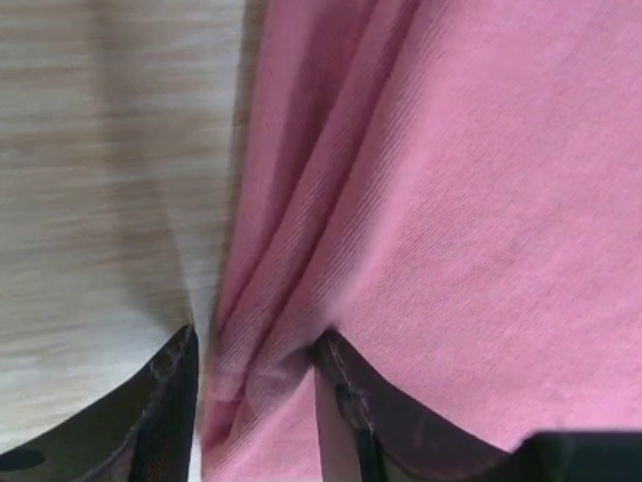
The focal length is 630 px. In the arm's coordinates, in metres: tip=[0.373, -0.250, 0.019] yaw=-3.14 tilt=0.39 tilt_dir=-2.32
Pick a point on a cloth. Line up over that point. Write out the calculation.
Cloth: pixel (516, 162)
Spot straight below the gripper: (258, 337)
Error right in the image ≈ 0.062 m
Error up in the image ≈ 0.038 m
Image right, in the arm's axes = (cos(yaw), sin(yaw)) = (cos(-3.14), sin(-3.14)) = (-1.000, -0.002)
Image up, in the arm's axes = (-sin(yaw), cos(yaw)) = (0.002, -1.000)
Move = error right × image right + error up × image up = 0.062 × (-1.000, -0.002) + 0.038 × (0.002, -1.000) = (-0.062, -0.038) m
Goal = tip + move = (0.373, -0.250) + (-0.062, -0.038) = (0.311, -0.288) m
Distance to move = √((-0.062)² + (-0.038)²) = 0.073 m
Lined up already (within 0.02 m)? 0.073 ≥ 0.02, so no
